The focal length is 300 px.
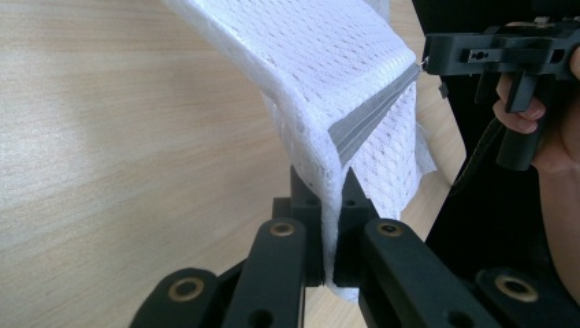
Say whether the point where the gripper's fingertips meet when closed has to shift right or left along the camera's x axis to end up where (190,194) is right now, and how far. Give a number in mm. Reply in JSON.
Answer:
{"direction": "left", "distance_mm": 51}

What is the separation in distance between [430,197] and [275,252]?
1.032ft

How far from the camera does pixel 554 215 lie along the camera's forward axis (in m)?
0.277

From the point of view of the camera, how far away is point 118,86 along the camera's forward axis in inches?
4.41

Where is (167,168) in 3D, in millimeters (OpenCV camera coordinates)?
(-49, 2, 119)

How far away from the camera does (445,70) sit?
7.14 inches

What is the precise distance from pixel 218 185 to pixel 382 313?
0.089 meters

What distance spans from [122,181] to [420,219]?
278 mm

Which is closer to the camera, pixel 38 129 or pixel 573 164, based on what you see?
pixel 38 129

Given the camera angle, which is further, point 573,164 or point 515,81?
point 573,164

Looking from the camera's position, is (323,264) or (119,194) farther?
(119,194)

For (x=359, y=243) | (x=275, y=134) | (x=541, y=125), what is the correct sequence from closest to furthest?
(x=359, y=243), (x=275, y=134), (x=541, y=125)

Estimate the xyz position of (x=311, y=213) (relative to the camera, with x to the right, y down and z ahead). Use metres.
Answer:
(0.006, 0.013, 0.080)

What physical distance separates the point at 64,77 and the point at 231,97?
0.070m

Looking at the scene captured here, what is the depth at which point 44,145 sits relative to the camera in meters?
0.092

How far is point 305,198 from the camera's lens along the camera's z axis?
8.4 cm

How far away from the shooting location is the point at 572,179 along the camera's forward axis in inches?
9.72

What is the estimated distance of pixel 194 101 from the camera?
0.136 metres

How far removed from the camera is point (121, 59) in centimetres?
11.5

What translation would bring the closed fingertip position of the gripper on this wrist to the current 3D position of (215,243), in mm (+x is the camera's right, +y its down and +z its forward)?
(-42, 27, 13)

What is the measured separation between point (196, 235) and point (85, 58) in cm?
7.8

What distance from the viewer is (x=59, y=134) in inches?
3.74

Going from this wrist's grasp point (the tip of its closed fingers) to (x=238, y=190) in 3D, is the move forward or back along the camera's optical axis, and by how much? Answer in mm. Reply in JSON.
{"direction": "forward", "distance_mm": 29}

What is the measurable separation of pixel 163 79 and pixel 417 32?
46.8 centimetres

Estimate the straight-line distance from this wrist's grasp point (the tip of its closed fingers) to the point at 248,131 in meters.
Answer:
0.058

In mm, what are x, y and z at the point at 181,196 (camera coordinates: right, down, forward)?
(-44, 13, 121)

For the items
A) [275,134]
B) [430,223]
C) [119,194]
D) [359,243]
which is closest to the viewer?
[359,243]
